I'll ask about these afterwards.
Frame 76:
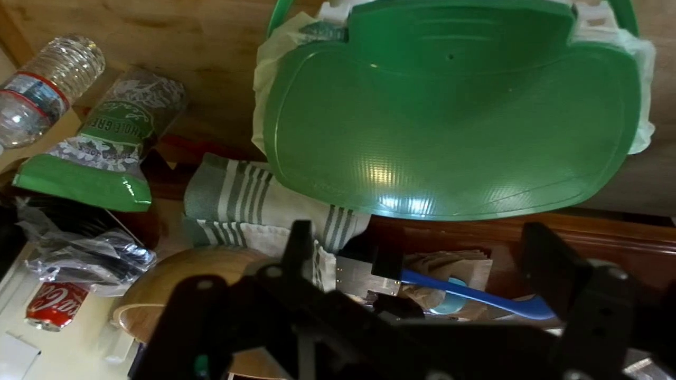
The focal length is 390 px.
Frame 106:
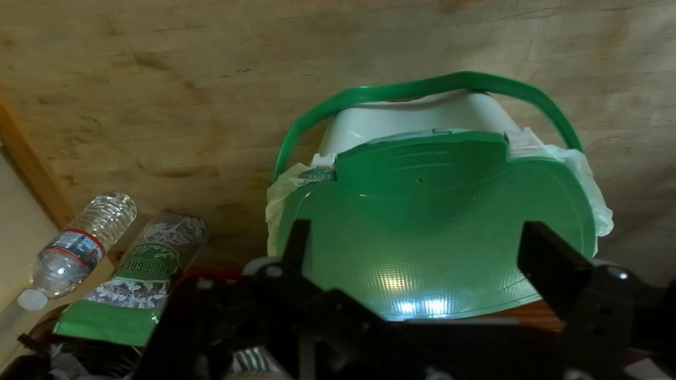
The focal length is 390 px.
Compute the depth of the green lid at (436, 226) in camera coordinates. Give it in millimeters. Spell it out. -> Two hundred ninety-two millimetres
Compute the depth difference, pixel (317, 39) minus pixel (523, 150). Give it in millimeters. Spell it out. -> One hundred ninety-four millimetres
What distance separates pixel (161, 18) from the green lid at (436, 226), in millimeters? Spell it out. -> Three hundred ninety millimetres
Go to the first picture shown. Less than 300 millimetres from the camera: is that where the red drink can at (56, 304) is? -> No
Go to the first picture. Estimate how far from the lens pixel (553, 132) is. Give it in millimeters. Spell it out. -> Two hundred forty-eight millimetres
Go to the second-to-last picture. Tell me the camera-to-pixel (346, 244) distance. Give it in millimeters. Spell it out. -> Five hundred eight millimetres
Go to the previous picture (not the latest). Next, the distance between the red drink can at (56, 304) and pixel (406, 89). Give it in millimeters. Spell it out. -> Six hundred fifty-one millimetres
